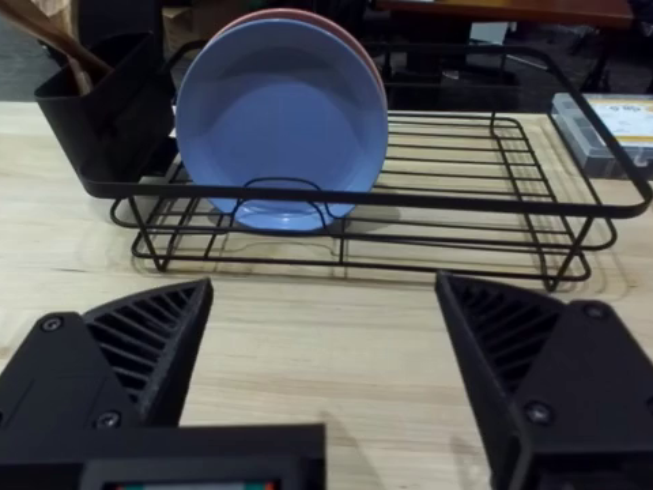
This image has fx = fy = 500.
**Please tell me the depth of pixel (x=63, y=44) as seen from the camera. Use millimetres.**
401 millimetres or so.

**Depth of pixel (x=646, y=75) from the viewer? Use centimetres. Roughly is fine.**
Pixel (x=646, y=75) sits about 285 centimetres away.

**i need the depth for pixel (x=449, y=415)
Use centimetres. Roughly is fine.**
About 32 centimetres.

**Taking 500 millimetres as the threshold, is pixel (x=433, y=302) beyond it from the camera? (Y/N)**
N.

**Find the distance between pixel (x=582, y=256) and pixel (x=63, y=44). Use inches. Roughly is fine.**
Best guess: 18 inches.

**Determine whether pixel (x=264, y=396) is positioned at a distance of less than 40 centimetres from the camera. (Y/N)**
Y.

